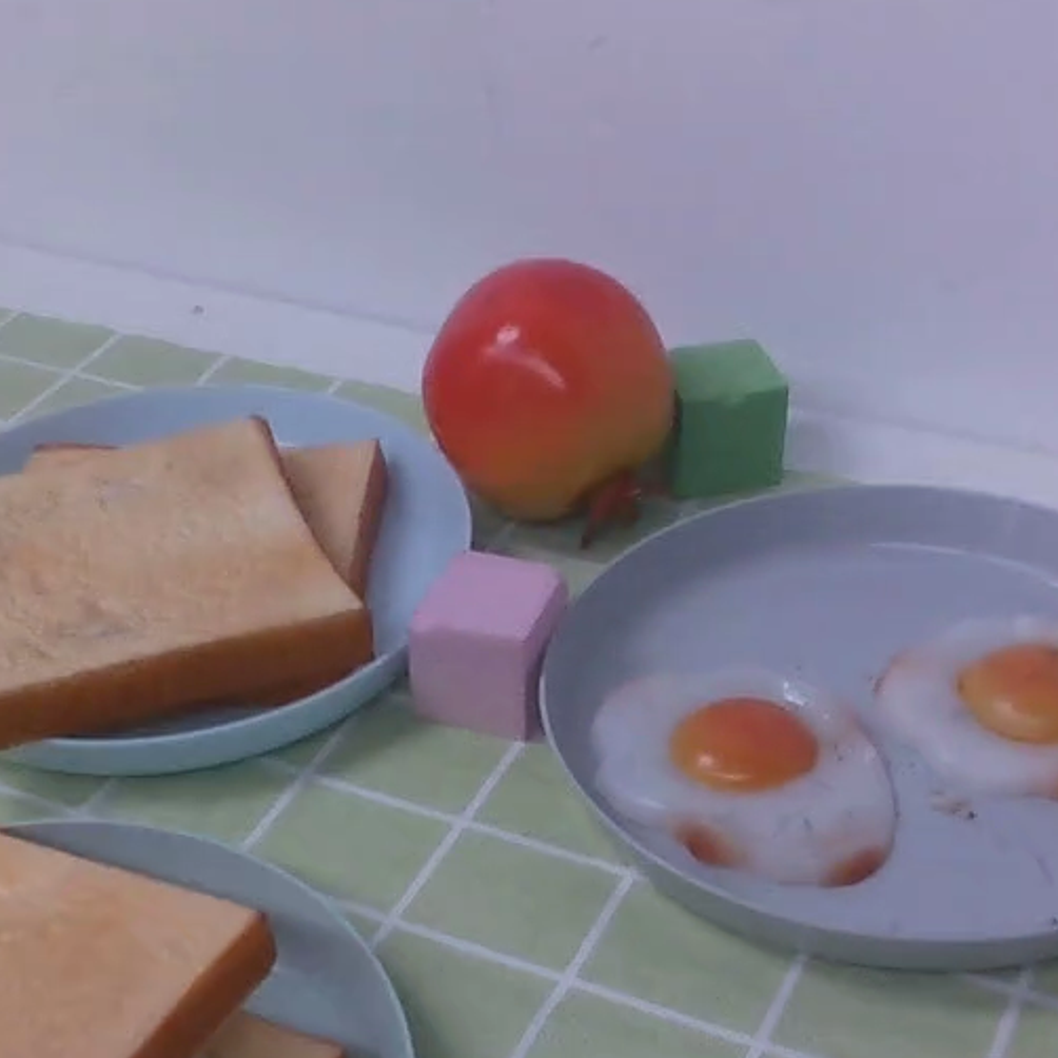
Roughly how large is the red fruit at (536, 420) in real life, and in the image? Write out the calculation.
True size: about 7.5 cm
Edge pixels: (496, 509), (603, 273)
Apparent size = sqrt((603 - 496)^2 + (509 - 273)^2) = 259 px
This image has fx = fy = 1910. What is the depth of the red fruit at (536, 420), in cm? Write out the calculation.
Distance = focal length * true size / apparent size = 1910 * 7.5 / 259 = 55.3 cm
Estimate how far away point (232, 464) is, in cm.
57.8
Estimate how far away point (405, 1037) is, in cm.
41.7
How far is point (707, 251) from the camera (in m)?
0.634
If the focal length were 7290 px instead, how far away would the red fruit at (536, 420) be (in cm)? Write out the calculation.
Distance = focal length * true size / apparent size = 7290 * 7.5 / 259 = 211.1 cm
